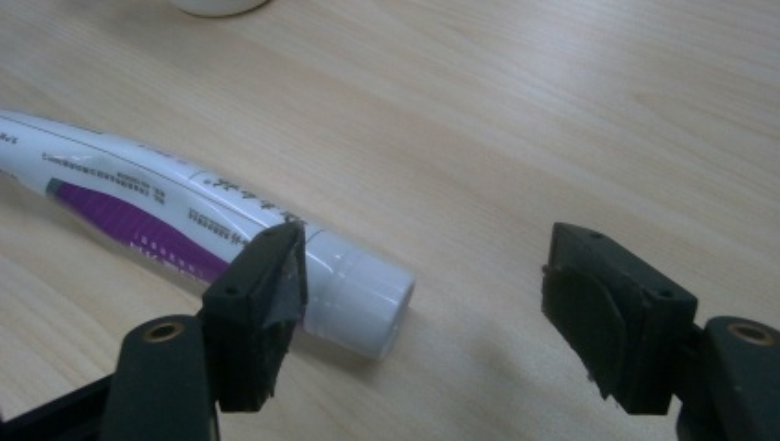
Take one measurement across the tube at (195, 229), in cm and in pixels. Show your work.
Real span ~ 3.4 cm
Edge pixels: (177, 269), (219, 177)
Apparent span = sqrt((219 - 177)**2 + (269 - 177)**2) = 101 px
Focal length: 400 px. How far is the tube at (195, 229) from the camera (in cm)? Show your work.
Distance from the camera = focal length * real span / apparent span = 400 * 3.4 / 101 = 13.5 cm
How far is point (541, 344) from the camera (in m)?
0.129
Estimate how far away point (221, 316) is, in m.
0.064
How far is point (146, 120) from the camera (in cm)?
17.9
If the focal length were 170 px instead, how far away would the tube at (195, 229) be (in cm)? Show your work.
Distance from the camera = focal length * real span / apparent span = 170 * 3.4 / 101 = 5.7 cm
